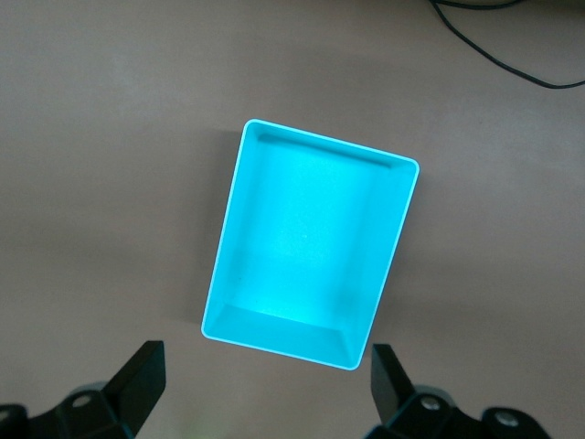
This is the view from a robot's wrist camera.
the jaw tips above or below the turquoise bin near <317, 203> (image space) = below
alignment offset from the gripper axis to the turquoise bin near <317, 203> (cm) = right: 5, up: 4
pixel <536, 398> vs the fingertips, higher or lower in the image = lower
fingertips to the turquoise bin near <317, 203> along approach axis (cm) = 43
